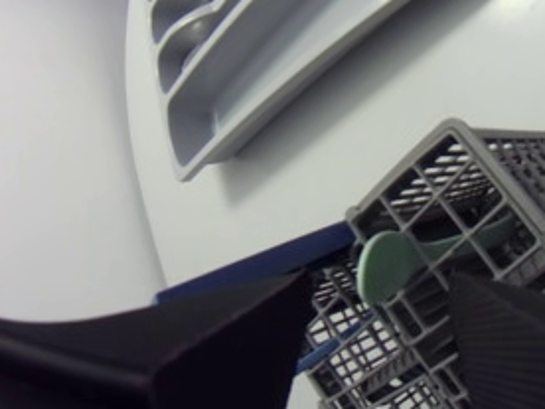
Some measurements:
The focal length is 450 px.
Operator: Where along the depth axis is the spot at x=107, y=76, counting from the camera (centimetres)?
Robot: 77.3
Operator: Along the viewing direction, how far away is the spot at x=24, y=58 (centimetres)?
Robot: 68.6
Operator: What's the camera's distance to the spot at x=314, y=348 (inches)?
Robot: 8.0
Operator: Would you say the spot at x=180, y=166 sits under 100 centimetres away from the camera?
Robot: Yep.
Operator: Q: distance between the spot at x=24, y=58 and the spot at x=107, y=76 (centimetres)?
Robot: 16.8
